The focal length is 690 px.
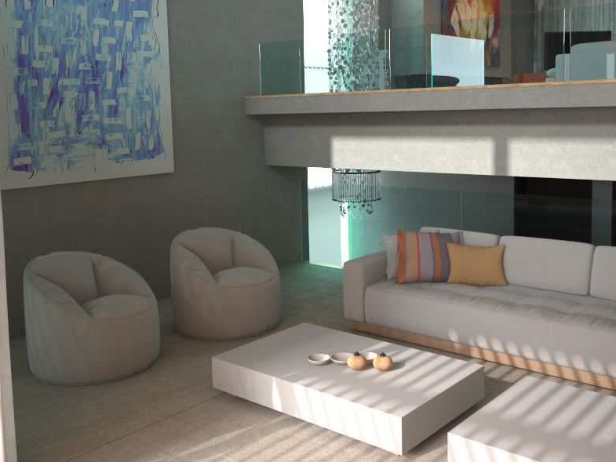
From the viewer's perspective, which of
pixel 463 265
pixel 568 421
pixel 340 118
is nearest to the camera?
pixel 568 421

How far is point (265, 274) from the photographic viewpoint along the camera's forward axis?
5.78 m

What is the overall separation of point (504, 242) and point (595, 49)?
1.64 m

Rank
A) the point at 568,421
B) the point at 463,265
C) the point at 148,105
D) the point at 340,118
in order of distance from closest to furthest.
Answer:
the point at 568,421 → the point at 463,265 → the point at 148,105 → the point at 340,118

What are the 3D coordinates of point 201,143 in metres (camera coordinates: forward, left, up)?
(7.03, 1.09, 0.89)

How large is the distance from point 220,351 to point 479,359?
1913 mm

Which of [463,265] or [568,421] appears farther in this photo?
[463,265]

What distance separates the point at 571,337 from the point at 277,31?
189 inches

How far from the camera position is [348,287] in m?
5.66

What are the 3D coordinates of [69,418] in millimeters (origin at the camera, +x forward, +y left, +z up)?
(4251, 1427, -1117)

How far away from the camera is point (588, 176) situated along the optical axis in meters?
5.45

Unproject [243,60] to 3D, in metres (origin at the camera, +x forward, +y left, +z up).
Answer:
(7.35, 0.69, 1.84)

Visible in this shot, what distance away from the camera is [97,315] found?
15.6 ft

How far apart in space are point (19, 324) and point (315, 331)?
8.41 ft

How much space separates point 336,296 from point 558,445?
3644 millimetres

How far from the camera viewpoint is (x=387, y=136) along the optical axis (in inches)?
261

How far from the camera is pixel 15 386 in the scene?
15.7ft

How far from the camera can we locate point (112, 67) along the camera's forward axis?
20.1ft

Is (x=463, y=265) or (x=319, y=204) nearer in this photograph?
(x=463, y=265)

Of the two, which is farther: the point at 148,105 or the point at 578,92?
the point at 148,105

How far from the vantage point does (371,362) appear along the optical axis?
4296 millimetres

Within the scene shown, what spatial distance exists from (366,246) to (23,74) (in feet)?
12.8

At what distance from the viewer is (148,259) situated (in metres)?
6.69
